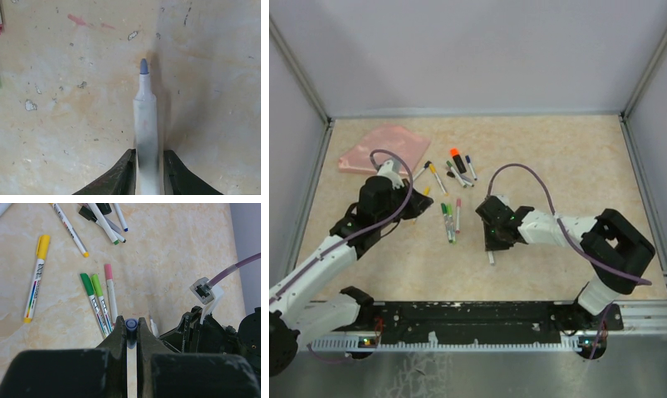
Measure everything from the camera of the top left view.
* **fingertips to the uncapped pen at (146, 114) (cm):** 3
